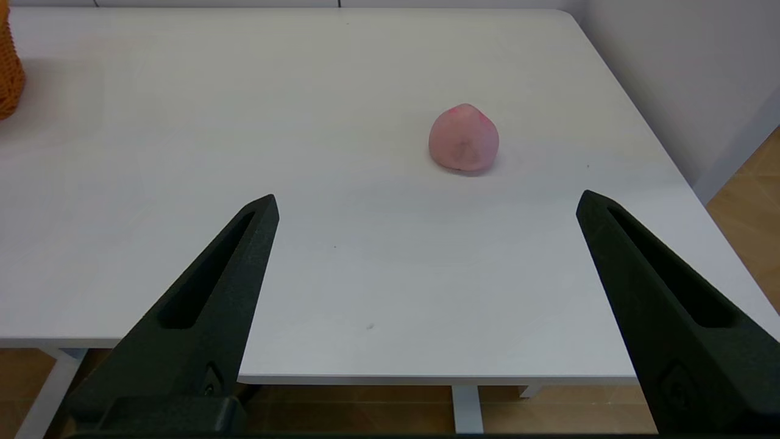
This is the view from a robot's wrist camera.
the peach est. width ... 7 centimeters.
the peach depth (from camera) ... 36 centimeters.
